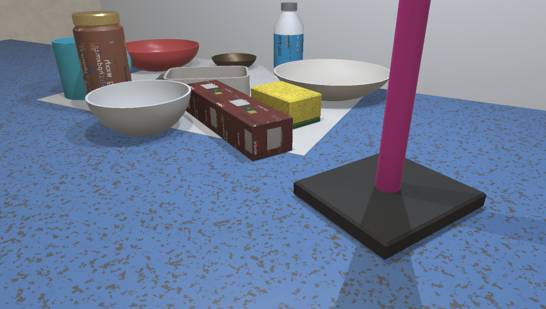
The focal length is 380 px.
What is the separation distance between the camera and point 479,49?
874mm

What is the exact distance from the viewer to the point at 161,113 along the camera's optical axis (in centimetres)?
43.0

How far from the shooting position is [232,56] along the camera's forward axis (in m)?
0.834

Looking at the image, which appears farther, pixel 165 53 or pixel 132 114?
pixel 165 53

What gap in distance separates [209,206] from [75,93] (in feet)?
1.317

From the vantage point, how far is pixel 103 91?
1.596ft

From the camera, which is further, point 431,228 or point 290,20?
point 290,20

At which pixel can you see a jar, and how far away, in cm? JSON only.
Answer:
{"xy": [100, 48], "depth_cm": 49.3}

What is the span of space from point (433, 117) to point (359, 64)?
0.653 ft

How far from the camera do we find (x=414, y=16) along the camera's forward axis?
25.5 centimetres

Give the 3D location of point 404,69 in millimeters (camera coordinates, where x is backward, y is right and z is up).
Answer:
(-271, 94, 61)

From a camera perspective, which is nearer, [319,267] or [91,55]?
[319,267]

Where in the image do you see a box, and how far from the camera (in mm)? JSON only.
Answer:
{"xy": [241, 120], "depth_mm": 401}

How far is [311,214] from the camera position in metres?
0.312

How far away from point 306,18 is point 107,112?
0.770 meters

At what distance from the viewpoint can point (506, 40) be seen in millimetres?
841

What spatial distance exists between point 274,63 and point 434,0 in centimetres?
44.0

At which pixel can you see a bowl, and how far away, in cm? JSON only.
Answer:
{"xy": [334, 76], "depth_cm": 68.5}

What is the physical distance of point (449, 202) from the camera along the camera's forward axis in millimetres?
301

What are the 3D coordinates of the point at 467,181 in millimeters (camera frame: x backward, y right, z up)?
(-362, 187, -26)
